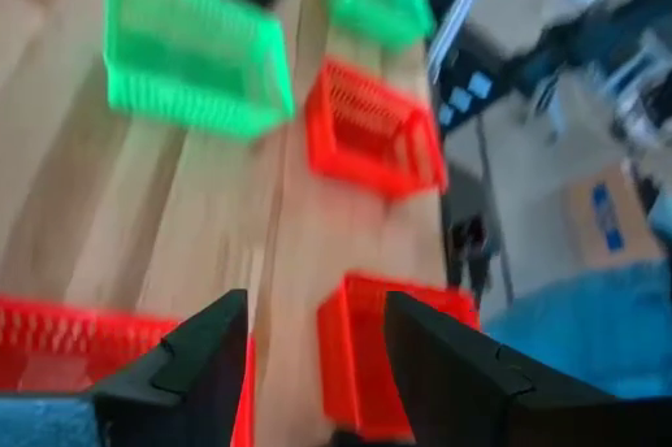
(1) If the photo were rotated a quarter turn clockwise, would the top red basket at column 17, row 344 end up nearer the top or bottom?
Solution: top
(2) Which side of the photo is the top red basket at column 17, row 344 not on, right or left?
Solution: right
